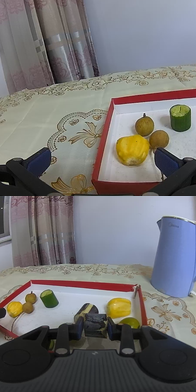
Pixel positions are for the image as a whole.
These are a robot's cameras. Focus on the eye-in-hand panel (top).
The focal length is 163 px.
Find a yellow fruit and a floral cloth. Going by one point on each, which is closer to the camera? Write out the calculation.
Yellow fruit: at (132, 147), depth ~ 19.9 cm
Floral cloth: at (17, 121), depth ~ 37.9 cm
Depths: 19.9 < 37.9
Answer: yellow fruit
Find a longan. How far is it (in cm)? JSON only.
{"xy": [159, 138], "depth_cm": 20.7}
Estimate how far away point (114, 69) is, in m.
1.255
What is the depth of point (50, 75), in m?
0.828
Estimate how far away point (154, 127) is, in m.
0.241
